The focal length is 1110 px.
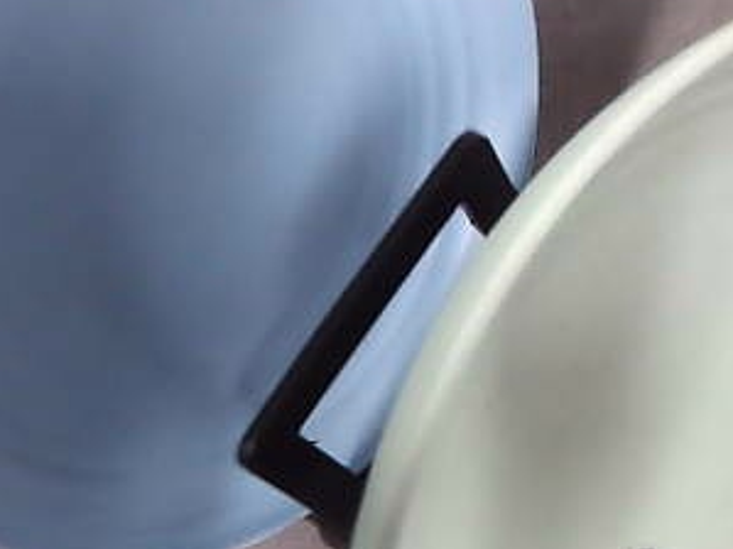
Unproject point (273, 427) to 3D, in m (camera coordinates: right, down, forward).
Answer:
(-0.024, 0.039, 0.278)

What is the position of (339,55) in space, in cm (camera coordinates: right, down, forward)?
(-0.7, -5.9, 29.9)

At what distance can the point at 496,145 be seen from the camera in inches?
12.41

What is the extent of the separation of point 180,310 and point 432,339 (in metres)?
0.146

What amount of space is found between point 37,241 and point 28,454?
2.06 inches

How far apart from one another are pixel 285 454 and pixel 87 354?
0.058m

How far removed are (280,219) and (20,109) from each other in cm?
8.5

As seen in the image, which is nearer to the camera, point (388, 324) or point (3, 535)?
point (3, 535)

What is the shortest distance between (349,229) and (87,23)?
9.9cm

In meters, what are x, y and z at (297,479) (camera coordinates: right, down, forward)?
(-0.019, 0.056, 0.298)

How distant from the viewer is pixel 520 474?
19.1 centimetres

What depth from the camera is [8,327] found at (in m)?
0.254

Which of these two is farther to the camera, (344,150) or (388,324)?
(388,324)

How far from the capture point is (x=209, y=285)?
29.9cm

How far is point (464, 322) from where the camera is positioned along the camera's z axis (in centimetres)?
15.7

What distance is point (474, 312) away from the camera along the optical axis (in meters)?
0.156

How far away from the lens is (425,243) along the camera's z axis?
11.56 inches

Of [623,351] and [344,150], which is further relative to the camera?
[344,150]

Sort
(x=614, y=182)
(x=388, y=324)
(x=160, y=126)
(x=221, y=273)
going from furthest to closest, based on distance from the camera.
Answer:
(x=388, y=324)
(x=221, y=273)
(x=160, y=126)
(x=614, y=182)

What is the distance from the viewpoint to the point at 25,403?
261mm

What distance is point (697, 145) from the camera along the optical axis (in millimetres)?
191

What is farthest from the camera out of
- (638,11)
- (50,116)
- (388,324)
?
(638,11)

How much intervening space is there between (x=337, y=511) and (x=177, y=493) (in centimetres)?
4.5
